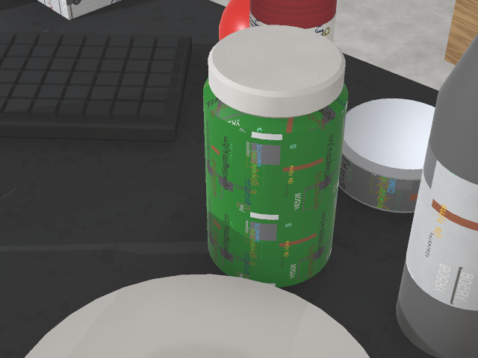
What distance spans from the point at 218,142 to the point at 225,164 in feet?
0.04

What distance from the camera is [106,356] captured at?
0.39 m

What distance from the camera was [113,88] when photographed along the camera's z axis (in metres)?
0.56

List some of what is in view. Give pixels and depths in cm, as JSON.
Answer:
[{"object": "jar", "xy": [273, 152], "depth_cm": 36.9}]

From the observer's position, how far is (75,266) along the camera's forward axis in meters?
0.45

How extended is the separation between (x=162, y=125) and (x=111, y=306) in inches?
6.48

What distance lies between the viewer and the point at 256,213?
0.40m

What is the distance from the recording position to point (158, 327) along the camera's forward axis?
15.87 inches

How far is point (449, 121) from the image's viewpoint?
0.32 meters

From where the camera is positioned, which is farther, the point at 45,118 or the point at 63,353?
the point at 45,118

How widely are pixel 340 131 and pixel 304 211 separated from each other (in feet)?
0.15

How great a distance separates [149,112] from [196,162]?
0.05 m

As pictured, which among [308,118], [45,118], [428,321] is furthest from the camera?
[45,118]

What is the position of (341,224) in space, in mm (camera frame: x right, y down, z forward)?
(63, 28, 477)

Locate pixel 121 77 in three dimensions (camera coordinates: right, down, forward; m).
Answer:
(-0.088, -0.076, 0.582)

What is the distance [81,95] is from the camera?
55.7 centimetres

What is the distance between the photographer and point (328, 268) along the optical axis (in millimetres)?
449

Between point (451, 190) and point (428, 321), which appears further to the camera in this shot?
point (428, 321)
